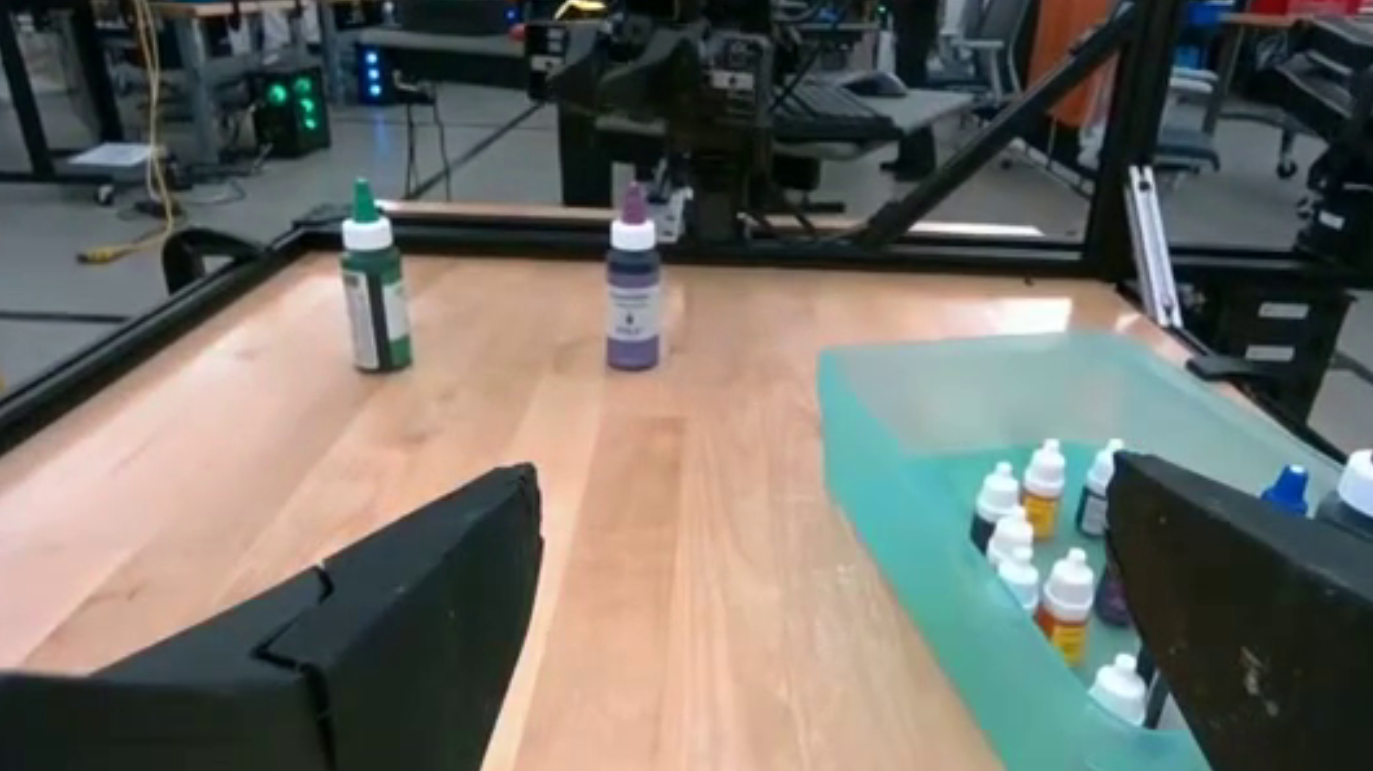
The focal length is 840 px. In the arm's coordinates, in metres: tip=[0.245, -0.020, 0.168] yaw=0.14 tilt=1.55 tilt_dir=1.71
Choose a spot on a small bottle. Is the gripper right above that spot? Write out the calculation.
Small bottle: at (1047, 471)
Where the gripper would land: below the image
Offset right in the image ≈ 0.139 m
Offset up in the image ≈ 0.249 m
Image right, in the arm's axes = (cos(yaw), sin(yaw)) = (cos(0.14), sin(0.14)) = (0.990, 0.140)
Image up, in the arm's axes = (-sin(yaw), cos(yaw)) = (-0.140, 0.990)
Move = offset right × image right + offset up × image up = 0.139 × (0.990, 0.140) + 0.249 × (-0.140, 0.990) = (0.103, 0.266) m
Goal = tip + move = (0.245, -0.020) + (0.103, 0.266) = (0.348, 0.246) m
Distance to move = √(0.103² + 0.266²) = 0.285 m
Lined up (within 0.02 m)? 0.285 ≥ 0.02, so no
